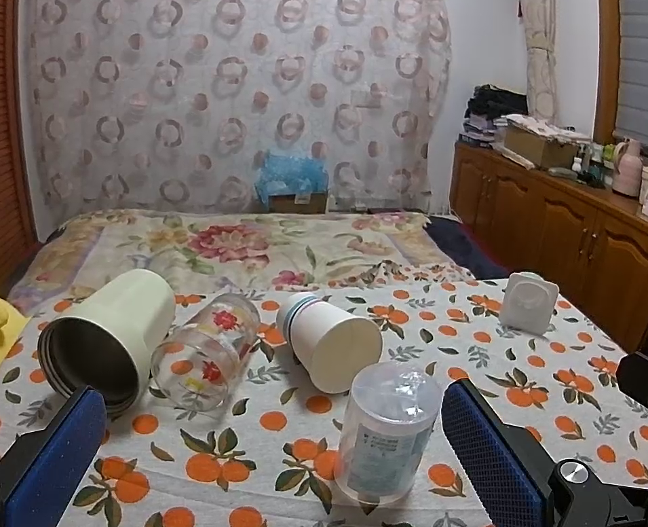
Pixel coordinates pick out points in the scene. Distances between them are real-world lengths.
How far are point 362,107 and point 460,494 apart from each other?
7.187ft

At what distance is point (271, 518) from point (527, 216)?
1891 millimetres

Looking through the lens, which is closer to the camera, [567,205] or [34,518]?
[34,518]

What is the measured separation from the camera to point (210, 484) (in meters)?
0.247

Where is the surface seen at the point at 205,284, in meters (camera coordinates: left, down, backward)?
(0.312, 0.056, -1.068)

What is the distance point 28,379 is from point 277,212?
1.796m

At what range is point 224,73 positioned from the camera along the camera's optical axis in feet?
6.475

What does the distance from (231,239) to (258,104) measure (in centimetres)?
105.3

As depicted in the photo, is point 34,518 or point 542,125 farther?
point 542,125

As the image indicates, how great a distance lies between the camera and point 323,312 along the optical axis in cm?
34.9

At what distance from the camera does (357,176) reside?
232.4 centimetres

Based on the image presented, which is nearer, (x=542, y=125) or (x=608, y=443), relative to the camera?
(x=608, y=443)

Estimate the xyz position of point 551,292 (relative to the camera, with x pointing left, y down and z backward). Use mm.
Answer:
(-265, 32, -430)

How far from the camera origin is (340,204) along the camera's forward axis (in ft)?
7.740

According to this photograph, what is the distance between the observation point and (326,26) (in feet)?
6.478

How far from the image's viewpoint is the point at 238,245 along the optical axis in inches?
52.21

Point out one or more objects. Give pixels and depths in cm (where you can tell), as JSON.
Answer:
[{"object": "floral bedspread", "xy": [248, 244], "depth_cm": 133.2}, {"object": "flowered glass", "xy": [207, 353]}, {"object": "clear plastic cup", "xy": [384, 430]}, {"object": "cream steel tumbler", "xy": [110, 340]}, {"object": "white paper cup", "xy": [331, 342], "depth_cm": 32.4}]

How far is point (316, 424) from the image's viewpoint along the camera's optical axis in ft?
1.025
